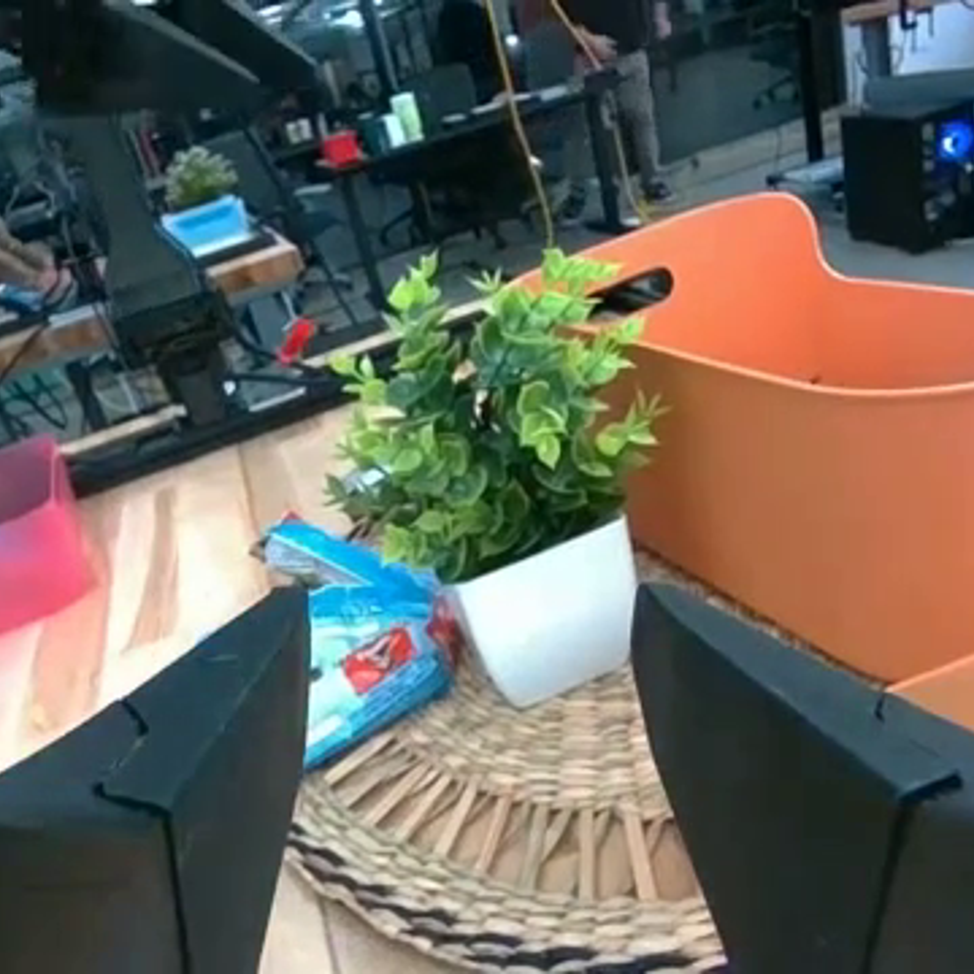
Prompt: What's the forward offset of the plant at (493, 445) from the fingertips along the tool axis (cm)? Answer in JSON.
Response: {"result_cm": 18.0}

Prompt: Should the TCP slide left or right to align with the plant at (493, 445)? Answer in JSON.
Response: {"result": "right"}

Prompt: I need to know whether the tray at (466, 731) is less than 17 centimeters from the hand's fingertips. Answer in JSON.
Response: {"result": false}

